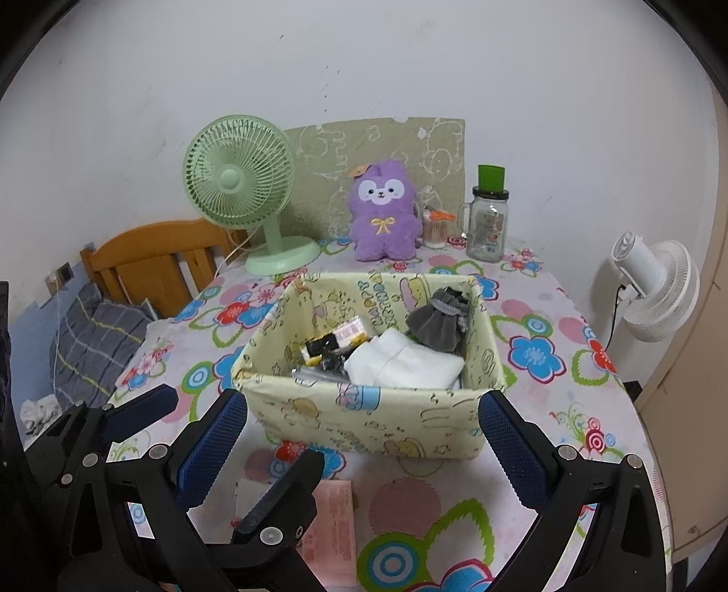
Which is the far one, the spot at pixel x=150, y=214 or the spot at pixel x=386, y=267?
the spot at pixel x=150, y=214

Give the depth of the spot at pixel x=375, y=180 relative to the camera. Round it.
Depth: 52 centimetres.

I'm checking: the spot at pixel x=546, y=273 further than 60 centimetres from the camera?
No.

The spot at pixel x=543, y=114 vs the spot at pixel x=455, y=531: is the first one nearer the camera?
No.

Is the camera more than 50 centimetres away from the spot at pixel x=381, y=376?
No.

